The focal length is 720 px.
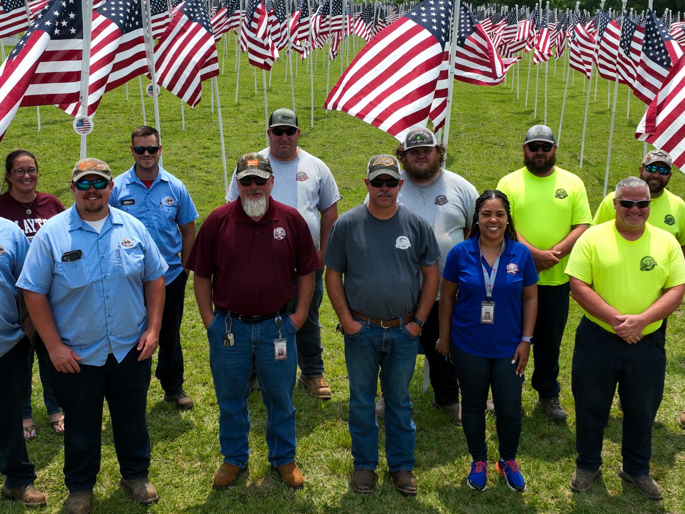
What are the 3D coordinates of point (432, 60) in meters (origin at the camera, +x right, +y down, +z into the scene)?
(0.88, -1.90, 6.95)

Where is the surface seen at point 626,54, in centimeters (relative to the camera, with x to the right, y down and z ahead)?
(647, -462, 1623)

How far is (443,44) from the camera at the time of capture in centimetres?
718

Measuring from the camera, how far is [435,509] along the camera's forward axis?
534 centimetres

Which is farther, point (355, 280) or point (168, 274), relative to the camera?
point (168, 274)

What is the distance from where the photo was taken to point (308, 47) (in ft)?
105

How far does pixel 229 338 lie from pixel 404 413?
1.42 meters

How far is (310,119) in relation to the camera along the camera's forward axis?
79.7 feet

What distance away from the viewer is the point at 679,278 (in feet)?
16.7

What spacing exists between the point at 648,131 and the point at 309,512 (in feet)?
25.0

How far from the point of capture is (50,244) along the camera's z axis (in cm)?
469

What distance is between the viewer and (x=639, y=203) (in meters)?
4.94

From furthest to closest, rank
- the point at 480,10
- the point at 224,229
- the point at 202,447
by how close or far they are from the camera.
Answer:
the point at 480,10 → the point at 202,447 → the point at 224,229

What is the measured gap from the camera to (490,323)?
516 centimetres

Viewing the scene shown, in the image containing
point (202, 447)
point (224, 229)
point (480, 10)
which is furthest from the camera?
point (480, 10)

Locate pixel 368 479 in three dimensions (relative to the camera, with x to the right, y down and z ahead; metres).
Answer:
(0.20, 1.69, 5.54)

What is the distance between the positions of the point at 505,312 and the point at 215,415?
299 cm

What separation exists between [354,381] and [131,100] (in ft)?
76.7

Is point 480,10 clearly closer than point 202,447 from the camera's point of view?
No

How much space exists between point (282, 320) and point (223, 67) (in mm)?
33227

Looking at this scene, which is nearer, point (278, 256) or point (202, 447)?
point (278, 256)

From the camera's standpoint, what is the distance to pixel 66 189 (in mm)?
15490

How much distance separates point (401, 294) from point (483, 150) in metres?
16.0
